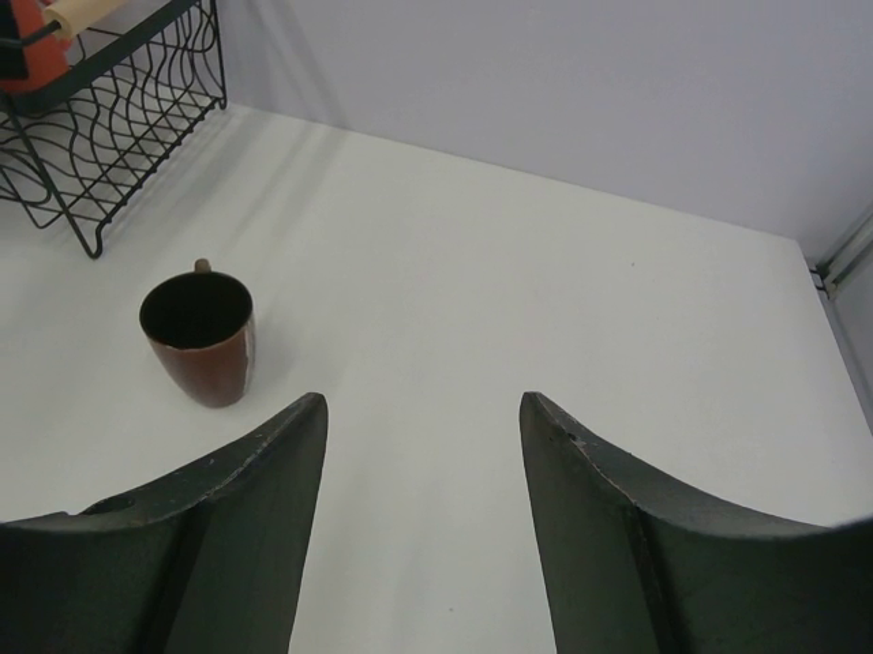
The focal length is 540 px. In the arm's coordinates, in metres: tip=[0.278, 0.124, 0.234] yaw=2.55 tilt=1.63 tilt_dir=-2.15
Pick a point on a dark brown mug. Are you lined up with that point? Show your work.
Dark brown mug: at (195, 316)
Where the gripper would land if lowered vertically: (380, 623)
Gap right in the picture: about -0.142 m
Gap up in the picture: about 0.171 m
Picture right, in the arm's axes = (cos(yaw), sin(yaw)) = (cos(2.55), sin(2.55)) = (-0.830, 0.558)
Picture up, in the arm's axes = (-sin(yaw), cos(yaw)) = (-0.558, -0.830)
Move = gap right * picture right + gap up * picture up = -0.142 * (-0.830, 0.558) + 0.171 * (-0.558, -0.830) = (0.022, -0.221) m
New position = tip + move = (0.278, 0.124) + (0.022, -0.221) = (0.300, -0.097) m
Distance to move = sqrt(0.022^2 + (-0.221)^2) = 0.222 m
Lined up (within 0.02 m)? 0.222 >= 0.02, so no
